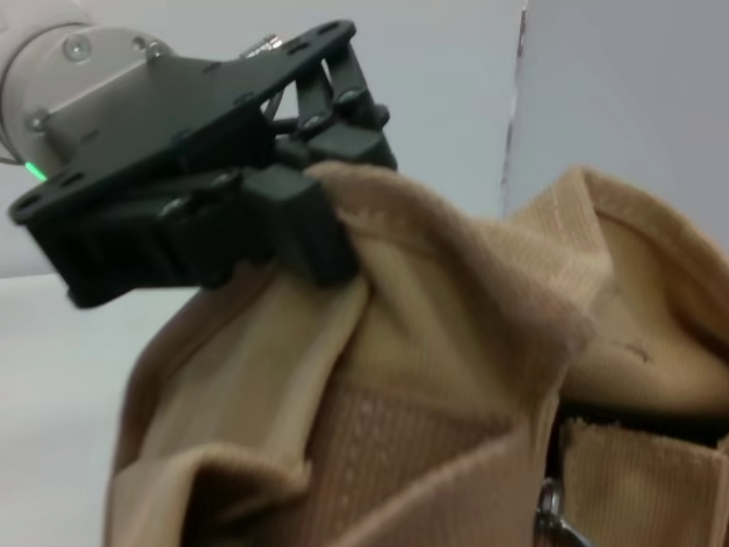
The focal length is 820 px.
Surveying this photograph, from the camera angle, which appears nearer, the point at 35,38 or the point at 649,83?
the point at 35,38

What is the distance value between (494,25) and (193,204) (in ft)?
2.17

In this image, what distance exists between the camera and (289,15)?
722mm

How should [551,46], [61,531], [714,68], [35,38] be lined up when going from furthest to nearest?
[551,46]
[714,68]
[61,531]
[35,38]

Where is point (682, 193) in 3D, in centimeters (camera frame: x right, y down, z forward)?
(24.6, -6.2, 64.9)

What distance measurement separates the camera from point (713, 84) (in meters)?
0.60

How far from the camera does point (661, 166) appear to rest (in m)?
0.67

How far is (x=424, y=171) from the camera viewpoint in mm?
827

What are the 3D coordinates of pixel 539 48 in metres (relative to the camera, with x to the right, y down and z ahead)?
(0.166, -0.214, 0.793)

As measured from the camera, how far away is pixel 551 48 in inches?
30.66

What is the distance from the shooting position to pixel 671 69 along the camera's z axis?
646mm

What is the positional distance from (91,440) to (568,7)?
54.4cm

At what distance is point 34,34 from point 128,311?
44.3cm

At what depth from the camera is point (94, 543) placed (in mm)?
466

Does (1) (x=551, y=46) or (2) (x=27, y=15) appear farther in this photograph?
(1) (x=551, y=46)

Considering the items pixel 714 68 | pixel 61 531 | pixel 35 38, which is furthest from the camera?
pixel 714 68

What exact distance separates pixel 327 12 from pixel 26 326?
0.37 m

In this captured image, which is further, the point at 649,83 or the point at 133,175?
the point at 649,83

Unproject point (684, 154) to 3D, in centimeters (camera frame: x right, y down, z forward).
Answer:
(24.5, -9.1, 64.1)

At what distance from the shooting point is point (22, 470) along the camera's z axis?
52.1cm

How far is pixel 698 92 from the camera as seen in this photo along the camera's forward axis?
62.1 cm

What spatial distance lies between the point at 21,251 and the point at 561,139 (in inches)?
19.97

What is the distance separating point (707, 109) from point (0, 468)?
1.801 feet
